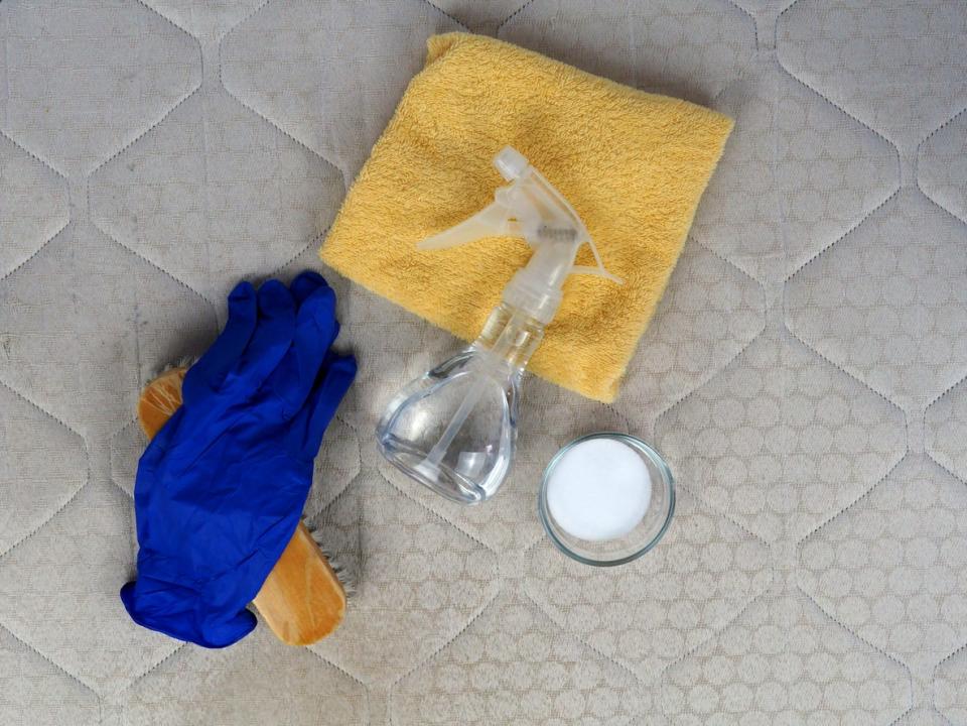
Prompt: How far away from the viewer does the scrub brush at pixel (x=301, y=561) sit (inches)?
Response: 28.7 inches

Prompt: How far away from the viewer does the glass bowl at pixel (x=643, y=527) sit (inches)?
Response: 28.4 inches

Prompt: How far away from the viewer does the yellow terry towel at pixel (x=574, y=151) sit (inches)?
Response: 27.7 inches

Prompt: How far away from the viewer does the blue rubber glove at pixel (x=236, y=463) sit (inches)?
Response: 28.0 inches

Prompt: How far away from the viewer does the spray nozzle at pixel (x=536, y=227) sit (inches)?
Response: 26.4 inches

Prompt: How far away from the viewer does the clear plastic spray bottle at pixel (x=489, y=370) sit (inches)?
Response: 27.2 inches

